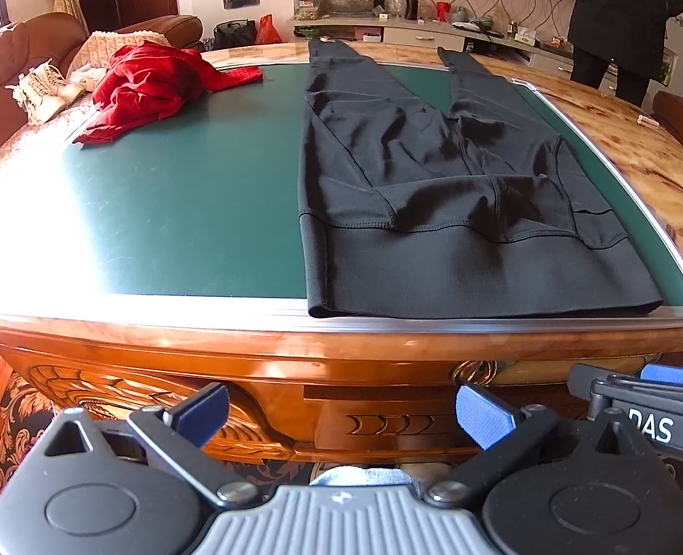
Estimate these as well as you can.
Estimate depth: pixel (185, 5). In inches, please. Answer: 73.0 inches
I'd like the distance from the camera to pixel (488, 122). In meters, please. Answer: 0.415 meters
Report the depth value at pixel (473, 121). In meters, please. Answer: 0.401 meters
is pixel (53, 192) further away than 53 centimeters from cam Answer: No
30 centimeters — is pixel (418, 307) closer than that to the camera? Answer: Yes
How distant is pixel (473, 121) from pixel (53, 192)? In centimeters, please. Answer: 54.1 centimeters
